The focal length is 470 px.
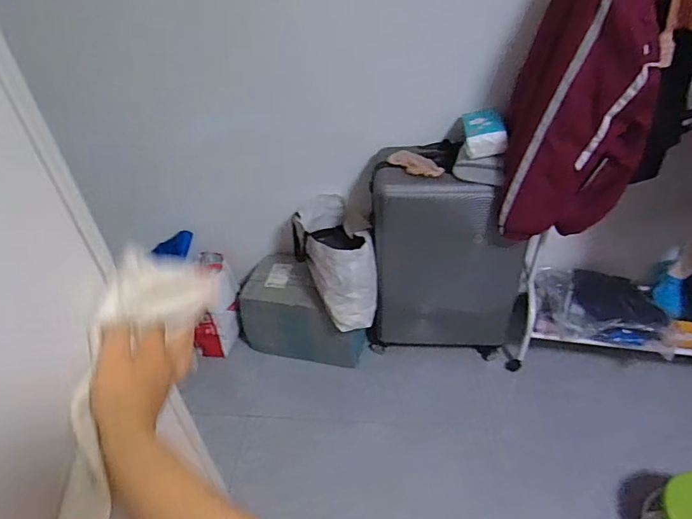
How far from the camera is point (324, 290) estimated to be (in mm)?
1553

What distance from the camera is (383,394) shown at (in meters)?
2.008

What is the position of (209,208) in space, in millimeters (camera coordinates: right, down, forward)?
(-571, -212, 1946)

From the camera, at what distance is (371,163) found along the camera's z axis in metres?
1.664

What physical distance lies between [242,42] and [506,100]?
1.018 metres

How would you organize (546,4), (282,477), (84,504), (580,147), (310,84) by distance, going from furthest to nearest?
(282,477)
(310,84)
(546,4)
(580,147)
(84,504)

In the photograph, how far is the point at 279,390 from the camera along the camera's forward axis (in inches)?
79.21

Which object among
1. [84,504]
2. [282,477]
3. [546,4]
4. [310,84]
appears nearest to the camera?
[84,504]

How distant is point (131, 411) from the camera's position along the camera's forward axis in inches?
15.60

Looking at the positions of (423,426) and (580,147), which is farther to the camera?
(423,426)

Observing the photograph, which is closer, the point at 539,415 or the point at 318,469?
the point at 539,415

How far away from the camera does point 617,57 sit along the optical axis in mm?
1020

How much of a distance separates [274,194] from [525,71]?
107.4 centimetres

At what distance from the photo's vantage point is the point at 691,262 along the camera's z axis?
146.8 centimetres

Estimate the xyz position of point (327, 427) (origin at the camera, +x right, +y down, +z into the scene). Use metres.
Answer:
(-0.083, 0.729, 2.038)

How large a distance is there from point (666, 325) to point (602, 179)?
30.56 inches

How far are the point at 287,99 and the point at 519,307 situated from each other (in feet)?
3.962

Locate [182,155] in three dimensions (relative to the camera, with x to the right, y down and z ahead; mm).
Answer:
(-674, -429, 1920)

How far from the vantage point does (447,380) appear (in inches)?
77.59

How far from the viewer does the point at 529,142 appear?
120.2 centimetres

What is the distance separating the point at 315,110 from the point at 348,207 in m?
0.429

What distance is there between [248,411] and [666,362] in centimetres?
164.4
